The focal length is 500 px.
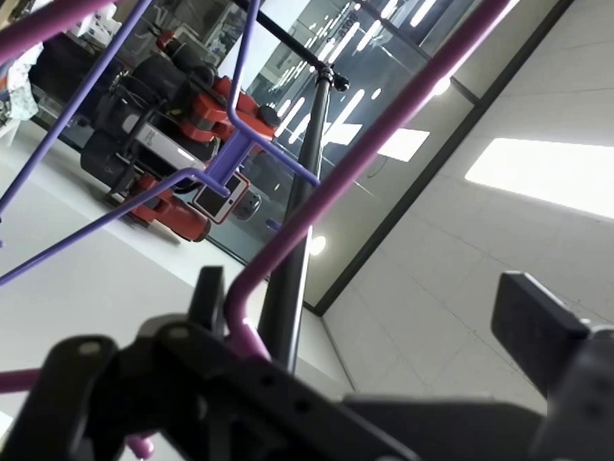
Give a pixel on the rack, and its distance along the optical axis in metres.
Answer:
[287,298], 0.280 metres

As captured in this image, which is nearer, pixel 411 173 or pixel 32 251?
pixel 32 251

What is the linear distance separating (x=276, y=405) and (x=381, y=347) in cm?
262.7

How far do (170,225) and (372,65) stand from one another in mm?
2020

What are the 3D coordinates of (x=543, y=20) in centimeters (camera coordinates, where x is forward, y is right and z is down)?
(322.3, 145.3, -130.1)

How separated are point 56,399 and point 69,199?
7.550ft

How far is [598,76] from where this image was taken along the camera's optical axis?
2.45 meters

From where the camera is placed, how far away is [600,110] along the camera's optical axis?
2265mm

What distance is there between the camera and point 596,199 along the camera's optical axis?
76.33 inches

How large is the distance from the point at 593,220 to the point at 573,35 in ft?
5.07

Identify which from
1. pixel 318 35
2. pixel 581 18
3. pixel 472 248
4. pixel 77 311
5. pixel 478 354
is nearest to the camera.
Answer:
pixel 478 354

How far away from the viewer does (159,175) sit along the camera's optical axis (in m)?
2.40

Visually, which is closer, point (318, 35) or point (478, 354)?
point (478, 354)

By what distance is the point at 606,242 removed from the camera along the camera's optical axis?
177.8cm

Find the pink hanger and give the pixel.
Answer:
(402, 106)

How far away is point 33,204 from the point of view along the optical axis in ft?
6.76

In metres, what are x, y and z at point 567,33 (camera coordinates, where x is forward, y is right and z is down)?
(3.002, 1.489, -1.133)

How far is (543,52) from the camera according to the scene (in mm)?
3111

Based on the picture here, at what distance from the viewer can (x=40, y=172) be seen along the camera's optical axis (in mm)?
2166
